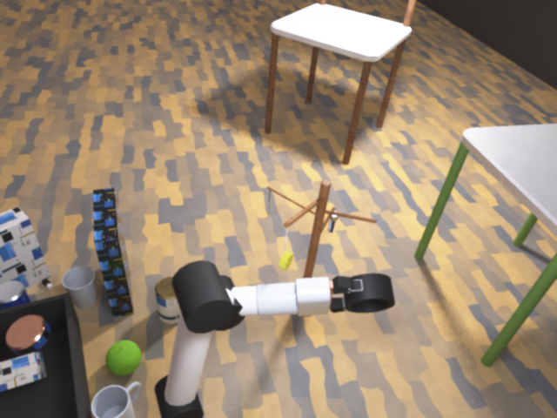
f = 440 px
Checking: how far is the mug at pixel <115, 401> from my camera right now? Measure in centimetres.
96.6 cm

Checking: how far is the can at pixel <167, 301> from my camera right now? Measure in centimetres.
108.9 cm

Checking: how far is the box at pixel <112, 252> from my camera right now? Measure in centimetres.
100.8 cm

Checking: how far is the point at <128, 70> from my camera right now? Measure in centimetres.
229.9 cm

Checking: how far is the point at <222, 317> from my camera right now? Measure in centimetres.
63.9 cm

